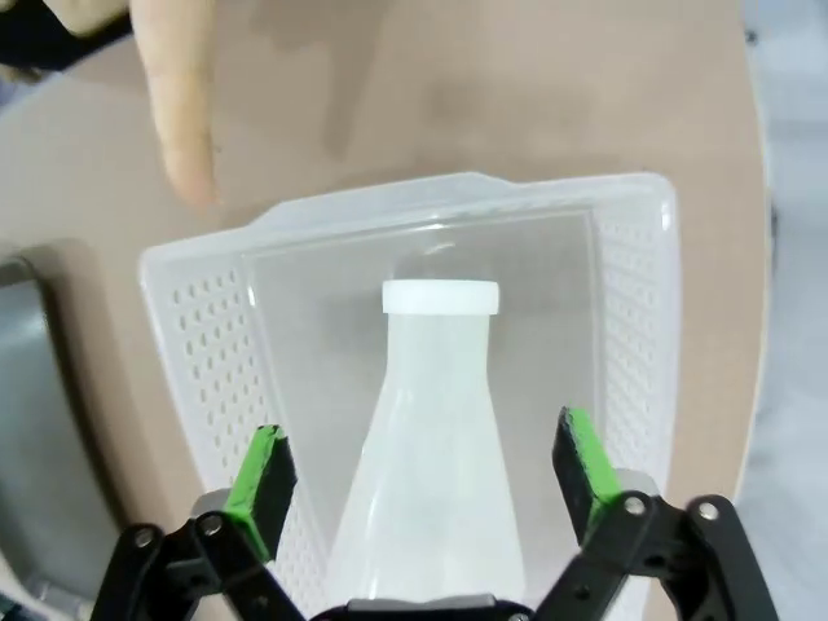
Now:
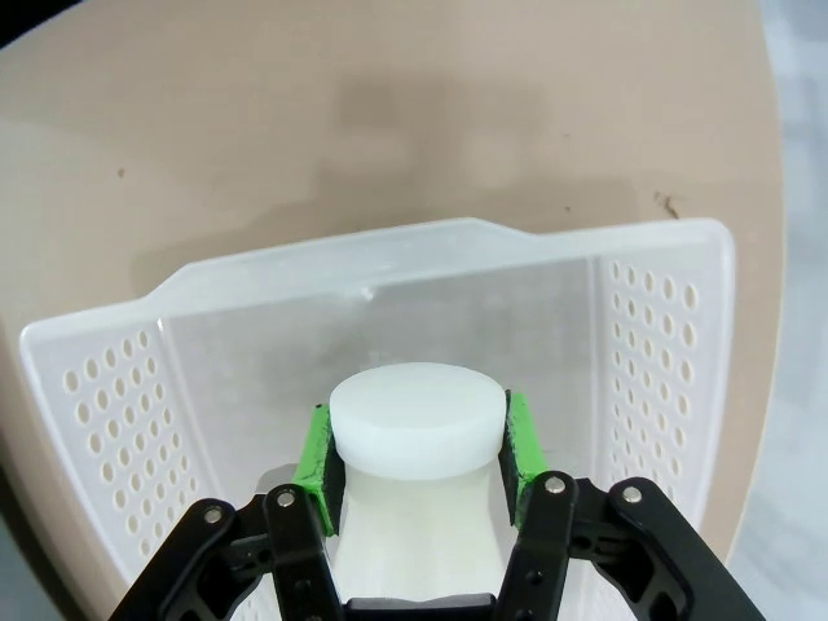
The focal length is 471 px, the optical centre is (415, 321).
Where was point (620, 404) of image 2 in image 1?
[614, 341]
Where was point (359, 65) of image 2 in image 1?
[404, 66]
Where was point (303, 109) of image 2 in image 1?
[361, 100]
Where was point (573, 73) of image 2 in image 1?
[574, 69]
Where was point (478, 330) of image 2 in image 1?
[497, 274]
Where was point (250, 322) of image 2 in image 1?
[317, 264]
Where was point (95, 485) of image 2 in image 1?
[186, 380]
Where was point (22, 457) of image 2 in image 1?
[107, 386]
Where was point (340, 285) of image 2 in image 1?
[384, 219]
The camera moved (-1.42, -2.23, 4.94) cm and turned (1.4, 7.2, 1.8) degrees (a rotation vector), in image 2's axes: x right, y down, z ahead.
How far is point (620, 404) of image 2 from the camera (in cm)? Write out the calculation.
In image 1: (614, 341)
Lens distortion: too large to triangulate
Estimated depth ≈ 18.4 cm
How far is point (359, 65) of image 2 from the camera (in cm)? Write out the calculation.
In image 1: (404, 66)
Lens distortion: too large to triangulate
Estimated depth ≈ 16.2 cm
